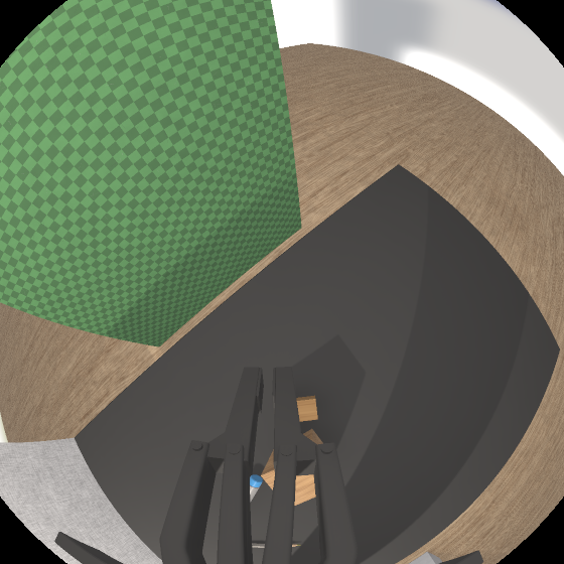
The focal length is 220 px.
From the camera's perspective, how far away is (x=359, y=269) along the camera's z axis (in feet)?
0.927

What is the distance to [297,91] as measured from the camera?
5.420 feet

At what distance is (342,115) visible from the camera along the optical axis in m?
1.387

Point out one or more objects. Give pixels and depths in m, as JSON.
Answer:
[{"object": "block", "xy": [307, 408], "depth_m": 0.211}]

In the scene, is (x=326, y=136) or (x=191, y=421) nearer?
(x=191, y=421)

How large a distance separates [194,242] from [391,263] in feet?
1.838

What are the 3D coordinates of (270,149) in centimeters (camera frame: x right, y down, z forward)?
(-3.3, -38.1, 55.5)

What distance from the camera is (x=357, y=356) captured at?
0.804ft

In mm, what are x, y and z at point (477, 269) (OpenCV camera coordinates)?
(314, -20, 255)

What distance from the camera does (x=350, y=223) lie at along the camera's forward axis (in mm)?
309

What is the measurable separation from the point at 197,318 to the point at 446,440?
0.972m

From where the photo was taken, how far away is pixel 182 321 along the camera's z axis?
2.997 feet

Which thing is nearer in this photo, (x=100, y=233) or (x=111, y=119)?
(x=111, y=119)

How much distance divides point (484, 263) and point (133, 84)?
0.676 metres

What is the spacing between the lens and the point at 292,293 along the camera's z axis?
28.3 centimetres

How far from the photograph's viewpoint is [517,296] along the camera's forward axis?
0.225 metres

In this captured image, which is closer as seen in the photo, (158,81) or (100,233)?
(158,81)

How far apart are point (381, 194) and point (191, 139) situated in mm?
405
